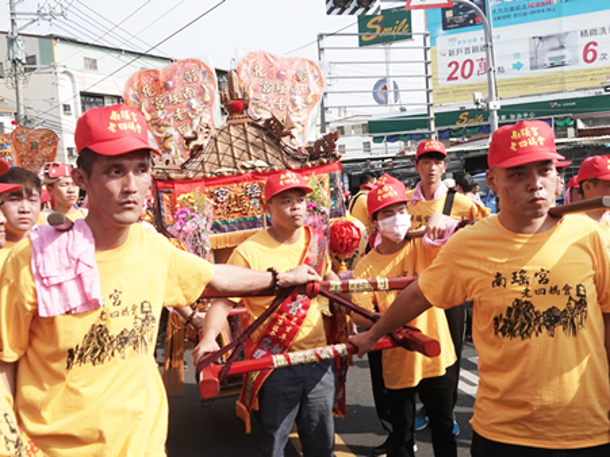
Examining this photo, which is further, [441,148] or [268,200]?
[441,148]

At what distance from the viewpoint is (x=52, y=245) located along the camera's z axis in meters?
2.23

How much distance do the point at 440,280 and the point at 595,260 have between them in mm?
600

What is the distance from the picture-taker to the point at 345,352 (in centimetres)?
287

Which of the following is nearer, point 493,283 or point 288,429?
point 493,283

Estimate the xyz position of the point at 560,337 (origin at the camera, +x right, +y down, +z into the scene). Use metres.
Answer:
(0.94, 0.40, 2.24)

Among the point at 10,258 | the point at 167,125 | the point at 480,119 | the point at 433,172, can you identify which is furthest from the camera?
the point at 480,119

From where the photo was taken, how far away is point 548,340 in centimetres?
225

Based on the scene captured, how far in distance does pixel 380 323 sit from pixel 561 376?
81cm

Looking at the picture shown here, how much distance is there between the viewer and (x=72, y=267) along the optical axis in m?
2.19

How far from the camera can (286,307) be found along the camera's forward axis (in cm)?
358

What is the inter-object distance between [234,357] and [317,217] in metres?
3.81

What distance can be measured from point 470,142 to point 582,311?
33.2 metres

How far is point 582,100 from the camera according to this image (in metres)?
35.0

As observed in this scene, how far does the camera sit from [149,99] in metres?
7.21

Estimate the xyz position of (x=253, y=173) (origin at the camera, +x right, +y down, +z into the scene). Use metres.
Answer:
(-0.53, -0.57, 6.51)

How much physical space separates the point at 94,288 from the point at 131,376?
1.17 feet

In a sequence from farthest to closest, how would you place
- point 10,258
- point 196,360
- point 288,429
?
point 288,429, point 196,360, point 10,258

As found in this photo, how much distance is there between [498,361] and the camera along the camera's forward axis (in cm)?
237

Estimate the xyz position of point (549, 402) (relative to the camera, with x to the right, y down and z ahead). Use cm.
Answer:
(89, 63, 222)

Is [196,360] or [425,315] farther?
[425,315]

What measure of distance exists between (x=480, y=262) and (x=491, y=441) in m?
0.68

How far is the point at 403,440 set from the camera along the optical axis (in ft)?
12.6
